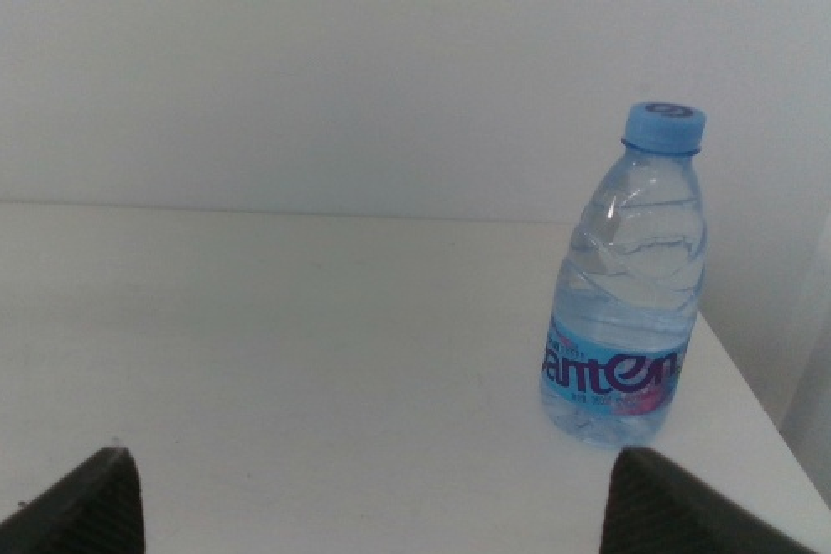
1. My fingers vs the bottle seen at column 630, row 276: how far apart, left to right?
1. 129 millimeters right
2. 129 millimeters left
1
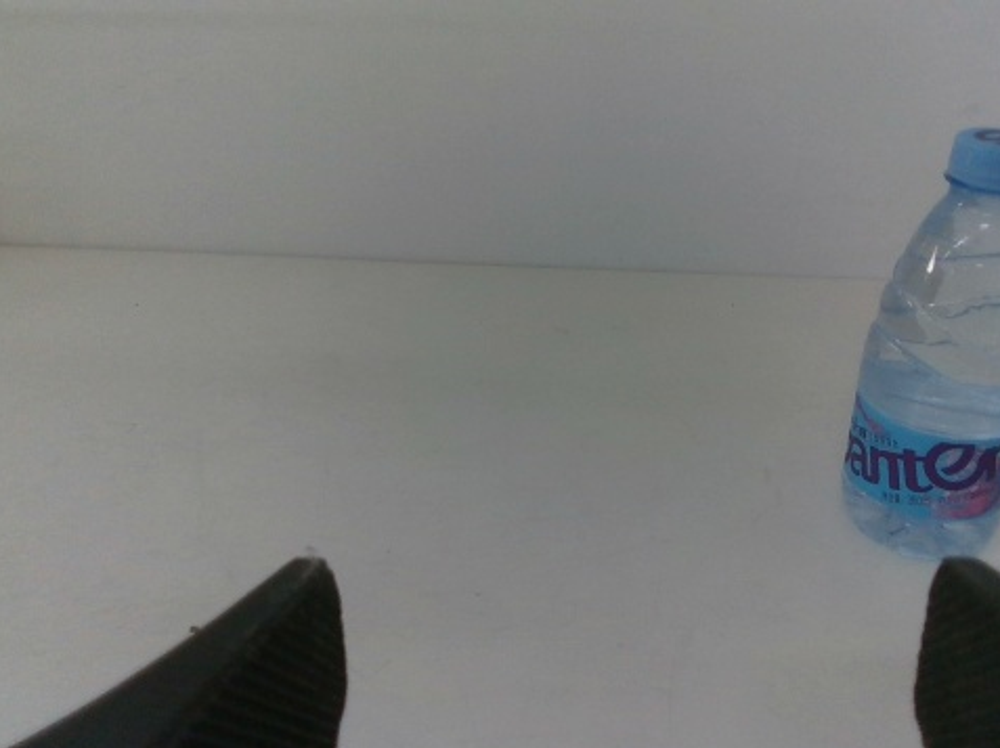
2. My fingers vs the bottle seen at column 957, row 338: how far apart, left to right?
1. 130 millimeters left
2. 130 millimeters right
2
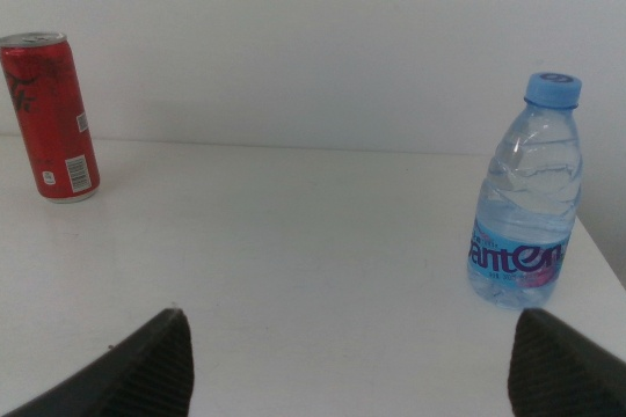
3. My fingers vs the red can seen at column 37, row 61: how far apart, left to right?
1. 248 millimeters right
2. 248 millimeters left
2
